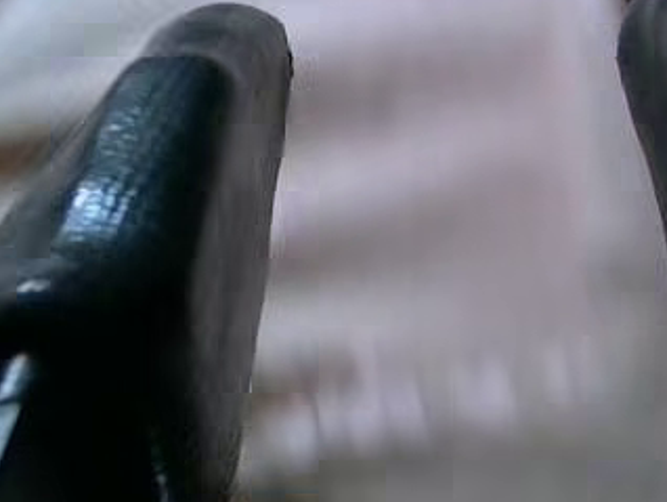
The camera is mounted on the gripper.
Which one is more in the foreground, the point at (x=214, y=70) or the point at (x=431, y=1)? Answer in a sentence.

Between the point at (x=431, y=1) and the point at (x=214, y=70), the nearer to the camera turns out to be the point at (x=214, y=70).

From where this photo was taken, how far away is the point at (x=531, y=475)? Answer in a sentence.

The distance from the camera to the point at (x=531, y=475) is 6.7 inches.

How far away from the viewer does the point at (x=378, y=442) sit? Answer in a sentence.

From the look of it, the point at (x=378, y=442) is 7.5 inches from the camera.

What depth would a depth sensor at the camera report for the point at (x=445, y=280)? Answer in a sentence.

Seen from the camera, the point at (x=445, y=280) lies at a depth of 7.5 inches.

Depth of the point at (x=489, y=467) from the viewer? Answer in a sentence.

The point at (x=489, y=467) appears at a camera distance of 7.0 inches.

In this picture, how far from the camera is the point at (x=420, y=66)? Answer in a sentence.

The point at (x=420, y=66) lies at roughly 8.3 inches from the camera.

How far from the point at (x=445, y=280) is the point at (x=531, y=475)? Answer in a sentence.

From the point at (x=531, y=475) to the point at (x=445, y=280) it is 1.8 inches.

